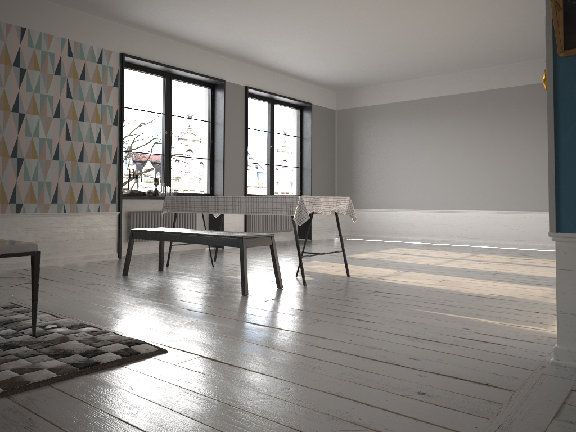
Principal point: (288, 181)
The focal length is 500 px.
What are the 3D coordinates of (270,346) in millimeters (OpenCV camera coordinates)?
(-87, 832, 2523)

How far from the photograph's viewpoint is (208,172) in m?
7.81

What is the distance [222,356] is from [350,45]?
575cm

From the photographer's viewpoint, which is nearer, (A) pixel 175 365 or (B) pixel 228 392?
(B) pixel 228 392

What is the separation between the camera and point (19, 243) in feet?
8.46

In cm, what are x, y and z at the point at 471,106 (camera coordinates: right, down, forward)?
(314, -129, 853)

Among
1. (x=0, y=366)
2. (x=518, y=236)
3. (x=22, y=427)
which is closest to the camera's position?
(x=22, y=427)

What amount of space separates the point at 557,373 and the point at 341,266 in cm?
353

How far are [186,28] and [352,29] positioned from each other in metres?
2.19

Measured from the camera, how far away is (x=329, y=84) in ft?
31.6

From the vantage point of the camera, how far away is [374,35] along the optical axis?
267 inches

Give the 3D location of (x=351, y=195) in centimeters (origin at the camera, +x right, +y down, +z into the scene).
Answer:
(127, 27, 997)

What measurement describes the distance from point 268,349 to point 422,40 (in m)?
5.65

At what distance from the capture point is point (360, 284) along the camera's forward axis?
4400 mm

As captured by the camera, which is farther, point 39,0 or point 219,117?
point 219,117

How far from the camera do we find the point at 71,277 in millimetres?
4744

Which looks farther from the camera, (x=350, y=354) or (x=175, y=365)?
(x=350, y=354)

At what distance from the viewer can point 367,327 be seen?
2900 millimetres

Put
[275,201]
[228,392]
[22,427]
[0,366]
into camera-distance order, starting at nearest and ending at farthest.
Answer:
[22,427]
[228,392]
[0,366]
[275,201]

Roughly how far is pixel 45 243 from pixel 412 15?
504cm

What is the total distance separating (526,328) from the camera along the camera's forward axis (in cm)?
290

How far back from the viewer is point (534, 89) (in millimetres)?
7912

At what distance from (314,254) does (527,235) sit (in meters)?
4.91
